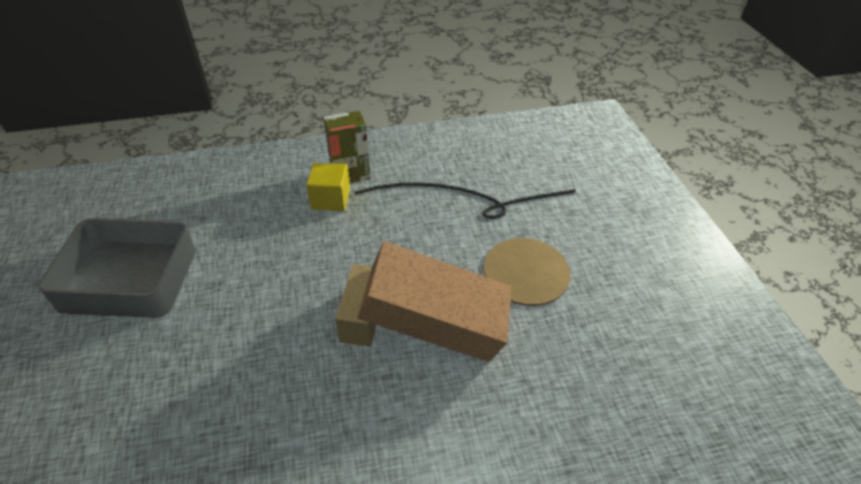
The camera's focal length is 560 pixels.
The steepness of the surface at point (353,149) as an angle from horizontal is 90°.
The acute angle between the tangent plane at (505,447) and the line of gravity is 90°.
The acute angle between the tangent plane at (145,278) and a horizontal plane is 0°.
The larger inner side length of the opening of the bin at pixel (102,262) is 12 cm.
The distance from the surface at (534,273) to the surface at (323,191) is 29 cm.
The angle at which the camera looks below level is 47°.
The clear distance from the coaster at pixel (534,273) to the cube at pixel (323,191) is 20 cm.
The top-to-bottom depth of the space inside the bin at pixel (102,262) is 4 cm.
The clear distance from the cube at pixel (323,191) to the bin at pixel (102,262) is 15 cm.
